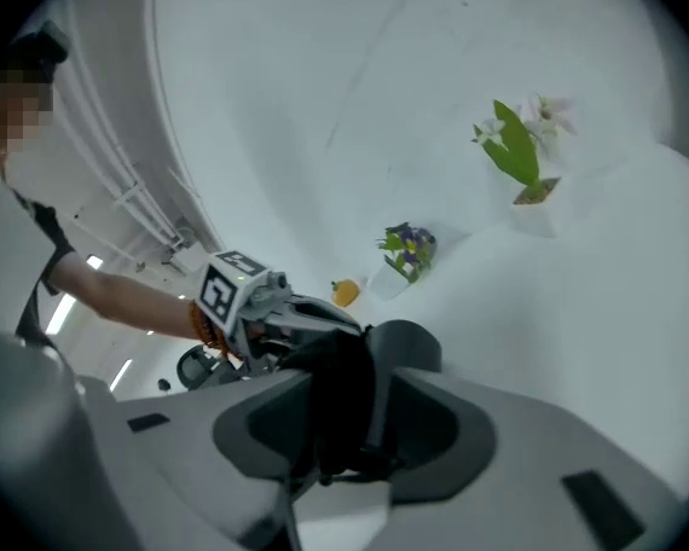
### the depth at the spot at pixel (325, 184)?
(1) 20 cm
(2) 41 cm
2

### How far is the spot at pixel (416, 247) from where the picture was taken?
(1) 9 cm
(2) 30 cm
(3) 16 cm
2

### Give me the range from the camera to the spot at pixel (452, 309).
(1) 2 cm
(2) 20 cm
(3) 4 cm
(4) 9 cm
2

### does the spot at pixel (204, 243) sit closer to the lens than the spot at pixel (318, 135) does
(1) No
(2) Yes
1

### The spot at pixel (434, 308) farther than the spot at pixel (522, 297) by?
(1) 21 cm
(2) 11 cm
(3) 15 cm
2

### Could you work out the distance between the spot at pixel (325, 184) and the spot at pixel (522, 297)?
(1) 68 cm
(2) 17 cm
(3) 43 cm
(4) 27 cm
3

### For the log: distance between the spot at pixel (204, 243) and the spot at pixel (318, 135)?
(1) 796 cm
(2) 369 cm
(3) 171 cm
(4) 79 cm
2

